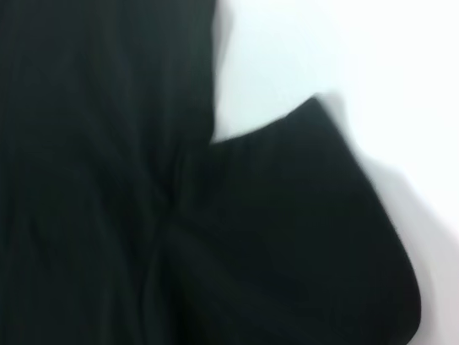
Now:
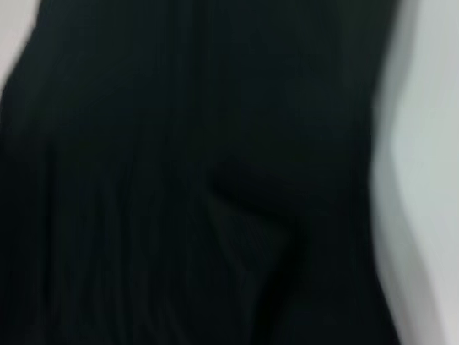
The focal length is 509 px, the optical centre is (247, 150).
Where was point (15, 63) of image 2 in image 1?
out of view
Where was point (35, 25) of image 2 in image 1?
out of view
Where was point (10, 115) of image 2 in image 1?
out of view
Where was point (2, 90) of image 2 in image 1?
out of view
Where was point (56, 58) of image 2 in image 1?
out of view
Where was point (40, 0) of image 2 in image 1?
out of view
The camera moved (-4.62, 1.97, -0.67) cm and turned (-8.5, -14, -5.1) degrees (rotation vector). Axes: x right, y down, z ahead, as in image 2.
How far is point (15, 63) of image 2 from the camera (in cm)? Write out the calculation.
Same point in image 1: out of view, so can't triangulate
Depth: about 64.0 cm
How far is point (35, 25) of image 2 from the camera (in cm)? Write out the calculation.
Same point in image 1: out of view, so can't triangulate
Depth: about 64.1 cm
